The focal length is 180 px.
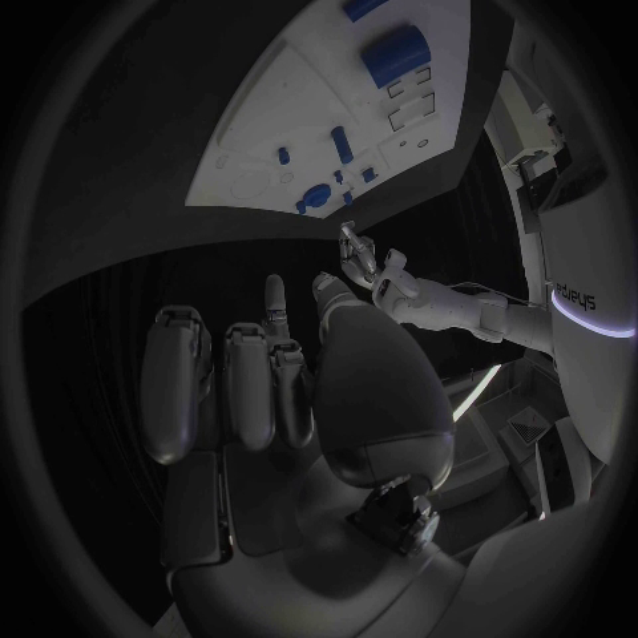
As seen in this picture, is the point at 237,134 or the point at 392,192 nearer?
the point at 237,134

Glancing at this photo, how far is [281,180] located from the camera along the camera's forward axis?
254 millimetres

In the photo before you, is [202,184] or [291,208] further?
[291,208]

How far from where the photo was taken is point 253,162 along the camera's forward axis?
0.632ft

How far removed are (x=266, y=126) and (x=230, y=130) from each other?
0.123 ft

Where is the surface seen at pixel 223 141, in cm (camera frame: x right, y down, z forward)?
(-9.4, -14.8, 14.0)

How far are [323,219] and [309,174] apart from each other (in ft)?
0.798

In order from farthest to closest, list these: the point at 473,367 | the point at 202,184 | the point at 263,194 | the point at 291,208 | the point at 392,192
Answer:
the point at 473,367
the point at 392,192
the point at 291,208
the point at 263,194
the point at 202,184

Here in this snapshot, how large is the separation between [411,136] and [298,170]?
7.50 inches

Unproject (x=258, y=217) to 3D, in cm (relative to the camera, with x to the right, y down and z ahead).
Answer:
(-11.8, -17.1, 35.1)

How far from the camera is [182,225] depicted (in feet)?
0.819

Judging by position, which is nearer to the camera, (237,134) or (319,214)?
(237,134)

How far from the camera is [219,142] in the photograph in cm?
13.9

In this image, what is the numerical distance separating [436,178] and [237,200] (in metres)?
0.551

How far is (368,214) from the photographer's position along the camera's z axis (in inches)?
22.99

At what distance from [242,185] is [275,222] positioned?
180 millimetres

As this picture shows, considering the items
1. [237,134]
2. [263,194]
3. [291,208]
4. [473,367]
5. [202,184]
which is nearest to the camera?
[237,134]

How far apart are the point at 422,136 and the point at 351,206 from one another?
27.9cm

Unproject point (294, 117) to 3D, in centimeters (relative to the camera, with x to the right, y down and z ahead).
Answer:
(-2.0, -16.7, 14.2)

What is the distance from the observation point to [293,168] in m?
0.233

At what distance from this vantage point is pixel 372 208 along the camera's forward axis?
534 mm

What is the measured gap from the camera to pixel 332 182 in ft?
1.037

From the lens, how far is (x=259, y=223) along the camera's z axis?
0.380 meters
